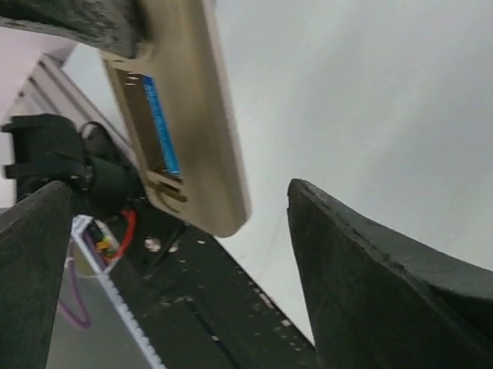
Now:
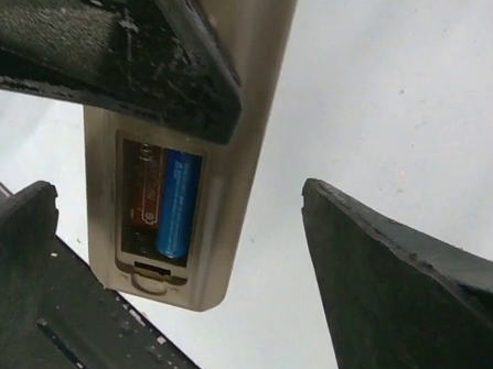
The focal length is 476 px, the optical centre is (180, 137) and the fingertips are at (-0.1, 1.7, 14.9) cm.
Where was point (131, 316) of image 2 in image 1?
[261, 299]
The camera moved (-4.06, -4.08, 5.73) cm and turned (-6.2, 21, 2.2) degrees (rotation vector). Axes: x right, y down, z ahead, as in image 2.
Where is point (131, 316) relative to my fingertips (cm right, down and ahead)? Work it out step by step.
In image 1: (261, 299)
Lens distortion: small
Corrected for the turn = (261, 299) rotated by (6.2, -21, -2.2) degrees = (90, 244)
Parallax in y = 244 - 316 = -72 px
Pixels from centre = 244 - 137 = 107 px
Depth = (focal length * move down - pixels from centre * move ahead) / parallax = (476 * (-4.08) - 107 * 5.73) / (-72) = (-1942.08 - 613.11) / (-72) = -2555.19 / (-72) = 35.5 cm
Right of the camera = (x - centre x) * depth / focal length = (131 - 180) * 35.5 / 476 = -3.7 cm
Down from the camera = (y - centre y) * depth / focal length = (316 - 137) * 35.5 / 476 = 13.3 cm
Offset = (right, down, depth) - fingertips = (-3.7, 13.3, 35.5) - (-0.1, 1.7, 14.9) = (-3.6, 11.6, 20.6) cm
Would closing now pinch that exact spot? no
